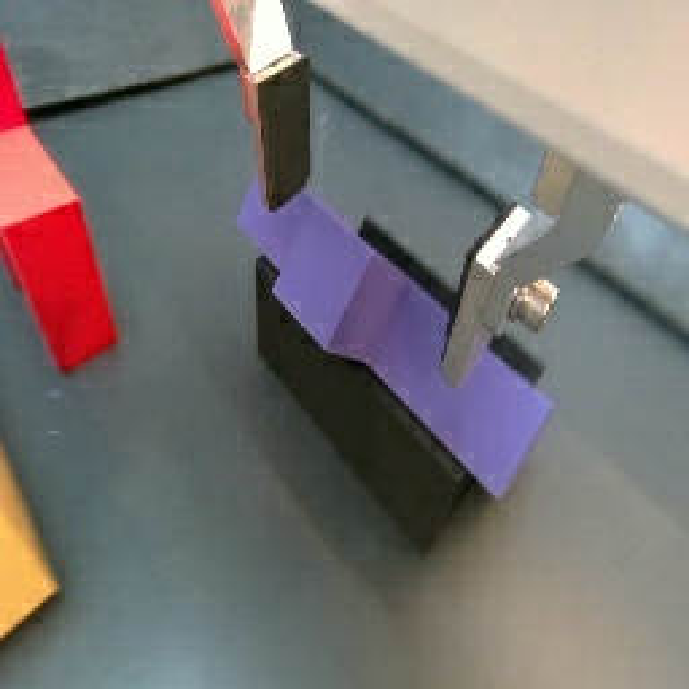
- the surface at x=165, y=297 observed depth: 26 centimeters.
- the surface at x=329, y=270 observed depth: 15 centimeters.
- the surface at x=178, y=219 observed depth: 30 centimeters.
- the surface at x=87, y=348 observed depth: 22 centimeters.
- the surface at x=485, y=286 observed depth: 11 centimeters.
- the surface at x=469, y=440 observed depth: 15 centimeters.
